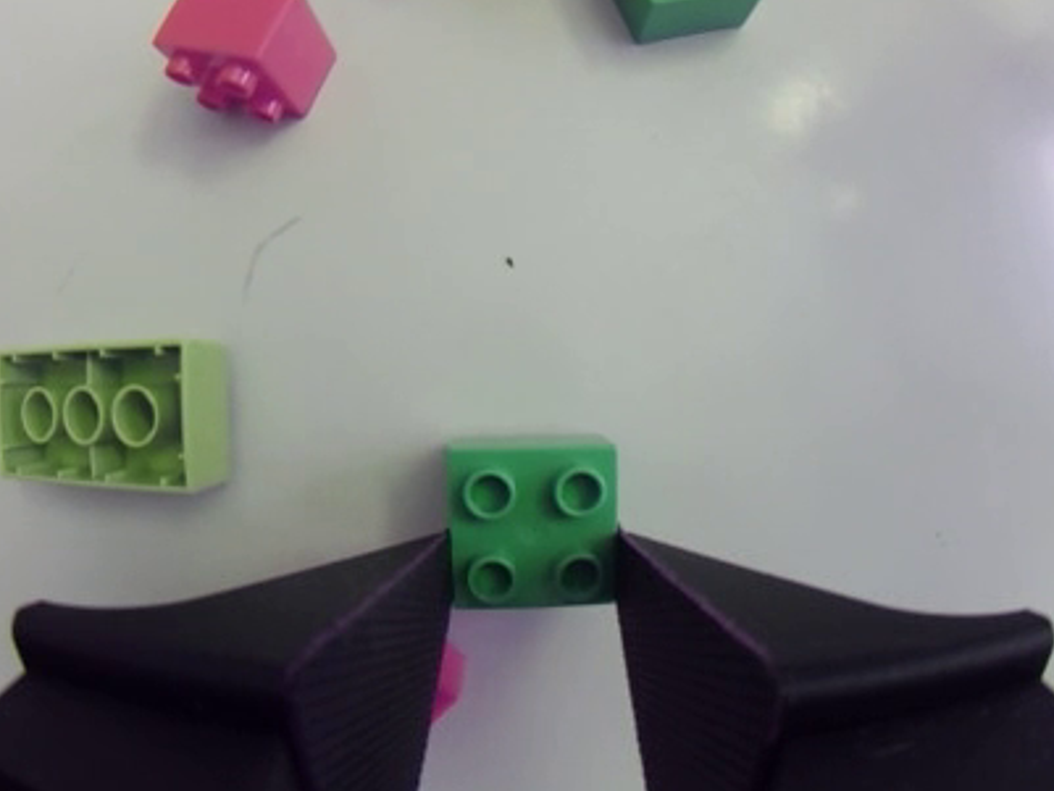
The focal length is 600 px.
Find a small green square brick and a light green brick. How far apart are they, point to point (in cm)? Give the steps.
Small green square brick: pixel (534, 519), depth ≈ 10.7 cm
Light green brick: pixel (114, 416), depth ≈ 10.5 cm
Difference in the image plane ≈ 9.1 cm
Depth difference = 10.7 - 10.5 = 0.2 cm
Straight-line distance = √(difference in the image plane² + depth difference²) = √(9.1² + 0.2²) = 9.1 cm
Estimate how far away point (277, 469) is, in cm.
12.8
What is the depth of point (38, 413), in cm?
10.8
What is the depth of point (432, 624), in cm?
9.3
